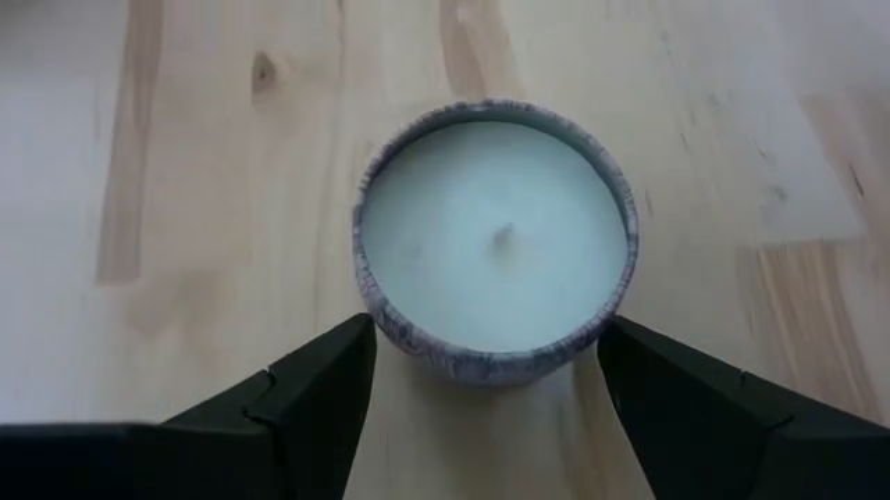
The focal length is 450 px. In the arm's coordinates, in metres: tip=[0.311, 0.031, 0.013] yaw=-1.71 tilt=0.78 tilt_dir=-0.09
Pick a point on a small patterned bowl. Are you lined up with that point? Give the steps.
Small patterned bowl: at (474, 367)
Where the gripper would land if it went straight down: (490, 332)
Gap right in the picture ≈ -0.004 m
Gap up in the picture ≈ -0.012 m
Picture right, in the arm's axes = (cos(yaw), sin(yaw)) = (cos(-1.71), sin(-1.71)) = (-0.139, -0.990)
Picture up, in the arm's axes = (-sin(yaw), cos(yaw)) = (0.990, -0.139)
Move = gap right × picture right + gap up × picture up = -0.004 × (-0.139, -0.990) + (-0.012) × (0.990, -0.139) = (-0.011, 0.006) m
Target = tip + move = (0.311, 0.031) + (-0.011, 0.006) = (0.300, 0.037) m
Length of the move = √((-0.011)² + 0.006²) = 0.013 m
Lined up (within 0.02 m)? 0.013 < 0.02, so yes
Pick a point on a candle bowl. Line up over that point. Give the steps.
Candle bowl: at (495, 238)
Where the gripper would land if it went straight down: (490, 332)
Gap right in the picture ≈ 0.001 m
Gap up in the picture ≈ 0.015 m
Picture right, in the arm's axes = (cos(yaw), sin(yaw)) = (cos(-1.71), sin(-1.71)) = (-0.139, -0.990)
Picture up, in the arm's axes = (-sin(yaw), cos(yaw)) = (0.990, -0.139)
Move = gap right × picture right + gap up × picture up = 0.001 × (-0.139, -0.990) + 0.015 × (0.990, -0.139) = (0.015, -0.003) m
Target = tip + move = (0.311, 0.031) + (0.015, -0.003) = (0.326, 0.028) m
Length of the move = √(0.015² + (-0.003)²) = 0.015 m
Lined up to begin with (within 0.02 m)? 0.015 < 0.02, so yes
